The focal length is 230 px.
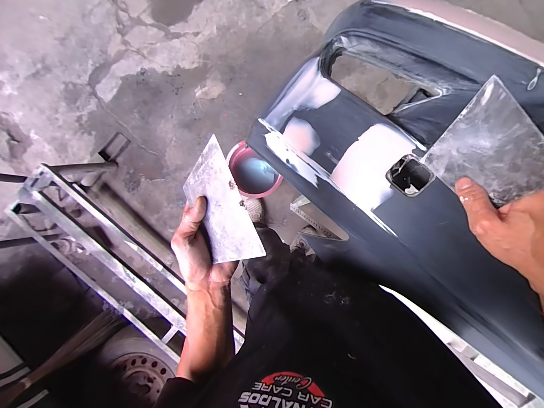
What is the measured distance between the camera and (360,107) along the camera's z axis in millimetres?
374

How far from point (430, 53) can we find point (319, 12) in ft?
4.280

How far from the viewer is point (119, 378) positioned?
130.4cm

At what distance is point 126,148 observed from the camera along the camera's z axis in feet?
4.302

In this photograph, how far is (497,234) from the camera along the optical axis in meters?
0.232

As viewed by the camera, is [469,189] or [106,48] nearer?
[469,189]

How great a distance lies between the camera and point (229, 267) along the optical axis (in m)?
0.303

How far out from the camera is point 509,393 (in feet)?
2.947

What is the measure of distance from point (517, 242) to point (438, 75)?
27.9 cm

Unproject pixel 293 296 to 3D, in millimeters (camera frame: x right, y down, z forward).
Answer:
(35, 152, 376)

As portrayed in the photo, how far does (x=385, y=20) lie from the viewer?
37.6cm

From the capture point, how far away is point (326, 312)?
0.319 metres

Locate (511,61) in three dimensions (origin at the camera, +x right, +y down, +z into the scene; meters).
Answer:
(0.308, -0.183, 0.295)

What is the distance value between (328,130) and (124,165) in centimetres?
139.9

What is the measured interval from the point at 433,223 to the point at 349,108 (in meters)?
0.220

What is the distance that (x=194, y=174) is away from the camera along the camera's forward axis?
0.290 metres

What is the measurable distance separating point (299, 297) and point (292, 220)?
3.084ft

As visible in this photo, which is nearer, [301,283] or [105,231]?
[301,283]

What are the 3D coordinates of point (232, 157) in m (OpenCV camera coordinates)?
(-0.189, -0.222, 1.105)

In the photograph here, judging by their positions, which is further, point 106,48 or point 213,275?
point 106,48

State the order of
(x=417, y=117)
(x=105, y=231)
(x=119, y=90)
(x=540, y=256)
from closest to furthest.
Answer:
(x=540, y=256) → (x=417, y=117) → (x=119, y=90) → (x=105, y=231)

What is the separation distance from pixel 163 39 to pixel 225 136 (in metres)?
0.639

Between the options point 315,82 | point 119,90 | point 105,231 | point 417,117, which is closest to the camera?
point 417,117
